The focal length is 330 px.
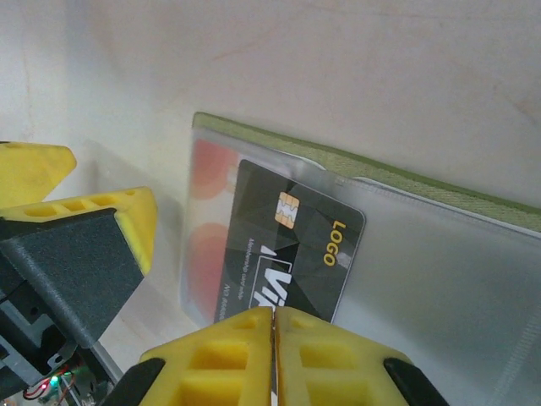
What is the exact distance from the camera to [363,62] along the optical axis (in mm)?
102

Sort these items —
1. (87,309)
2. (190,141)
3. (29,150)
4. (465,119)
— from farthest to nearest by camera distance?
1. (29,150)
2. (190,141)
3. (87,309)
4. (465,119)

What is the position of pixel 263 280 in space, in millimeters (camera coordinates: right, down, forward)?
(-2, 32, 137)

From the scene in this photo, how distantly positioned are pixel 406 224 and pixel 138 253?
0.106m

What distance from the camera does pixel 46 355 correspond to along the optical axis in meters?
0.128

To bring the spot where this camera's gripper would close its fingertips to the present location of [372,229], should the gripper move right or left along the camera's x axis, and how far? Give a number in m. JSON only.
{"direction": "right", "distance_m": 0.031}

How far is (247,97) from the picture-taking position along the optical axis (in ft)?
0.442

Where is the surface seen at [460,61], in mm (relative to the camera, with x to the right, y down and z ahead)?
(50, -37, 85)

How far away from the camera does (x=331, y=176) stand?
11.0 centimetres

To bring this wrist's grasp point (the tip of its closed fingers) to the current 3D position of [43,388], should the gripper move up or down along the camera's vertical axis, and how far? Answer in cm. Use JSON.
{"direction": "down", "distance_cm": 15.9}

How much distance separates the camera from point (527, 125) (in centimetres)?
7.9

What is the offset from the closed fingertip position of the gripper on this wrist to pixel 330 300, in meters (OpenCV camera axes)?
(0.021, 0.001, 0.023)

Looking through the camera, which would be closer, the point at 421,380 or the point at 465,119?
the point at 421,380

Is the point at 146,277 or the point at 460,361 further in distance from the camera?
the point at 146,277

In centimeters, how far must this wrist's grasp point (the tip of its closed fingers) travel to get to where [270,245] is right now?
4.1

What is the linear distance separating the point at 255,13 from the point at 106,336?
0.278 metres

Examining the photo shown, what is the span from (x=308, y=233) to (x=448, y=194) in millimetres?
47

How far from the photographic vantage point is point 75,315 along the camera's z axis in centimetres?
12.4

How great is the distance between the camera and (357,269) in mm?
109

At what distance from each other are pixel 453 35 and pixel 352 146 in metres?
0.040

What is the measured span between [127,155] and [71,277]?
0.345 ft

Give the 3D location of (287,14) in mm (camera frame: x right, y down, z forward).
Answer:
(7, -66, 116)

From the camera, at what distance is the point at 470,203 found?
0.088m

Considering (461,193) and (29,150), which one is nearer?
(461,193)

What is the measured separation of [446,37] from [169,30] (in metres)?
0.127

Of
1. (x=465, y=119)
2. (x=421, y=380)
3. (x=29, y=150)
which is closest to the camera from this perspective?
(x=421, y=380)

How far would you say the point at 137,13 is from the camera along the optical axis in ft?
0.574
